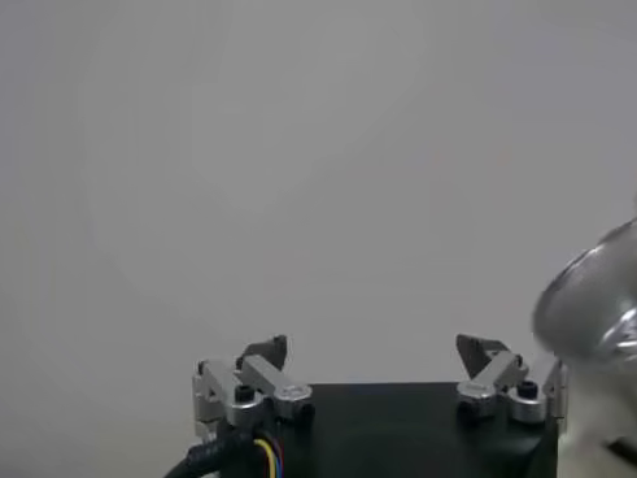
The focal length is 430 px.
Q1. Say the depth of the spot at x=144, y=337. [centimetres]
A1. Roughly 62.9 cm.

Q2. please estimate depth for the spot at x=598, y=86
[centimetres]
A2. Roughly 57.6 cm.

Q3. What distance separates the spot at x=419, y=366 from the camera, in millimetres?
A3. Roughly 600 mm.

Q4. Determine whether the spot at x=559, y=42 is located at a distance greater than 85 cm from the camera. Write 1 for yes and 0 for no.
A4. 0

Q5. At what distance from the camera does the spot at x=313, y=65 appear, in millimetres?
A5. Roughly 606 mm.

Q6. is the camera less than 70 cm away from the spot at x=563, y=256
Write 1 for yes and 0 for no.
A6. 1

